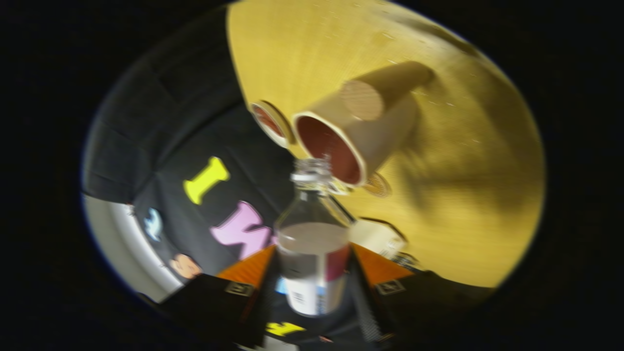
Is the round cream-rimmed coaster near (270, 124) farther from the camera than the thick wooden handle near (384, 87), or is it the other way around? The round cream-rimmed coaster.
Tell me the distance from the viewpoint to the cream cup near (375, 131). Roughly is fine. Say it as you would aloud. Twelve centimetres.
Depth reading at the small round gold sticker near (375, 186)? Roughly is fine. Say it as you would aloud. Thirty-five centimetres.
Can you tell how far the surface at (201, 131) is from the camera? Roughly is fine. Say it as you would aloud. Eighty-one centimetres.
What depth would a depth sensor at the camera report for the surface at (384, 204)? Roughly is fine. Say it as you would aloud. Thirty-nine centimetres.
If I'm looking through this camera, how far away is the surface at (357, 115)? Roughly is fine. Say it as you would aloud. Nine centimetres.
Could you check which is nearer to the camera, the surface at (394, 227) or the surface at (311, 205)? The surface at (311, 205).
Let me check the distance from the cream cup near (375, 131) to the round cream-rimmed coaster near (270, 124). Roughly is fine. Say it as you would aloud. Fifty centimetres.
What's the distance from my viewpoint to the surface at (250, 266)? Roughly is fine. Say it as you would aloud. Ten centimetres.
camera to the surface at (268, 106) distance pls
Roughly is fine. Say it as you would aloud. Forty-two centimetres.
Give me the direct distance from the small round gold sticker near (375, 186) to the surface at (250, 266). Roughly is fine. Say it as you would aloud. Thirty-two centimetres.
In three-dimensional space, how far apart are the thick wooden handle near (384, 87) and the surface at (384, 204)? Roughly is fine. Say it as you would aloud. Thirty-eight centimetres.
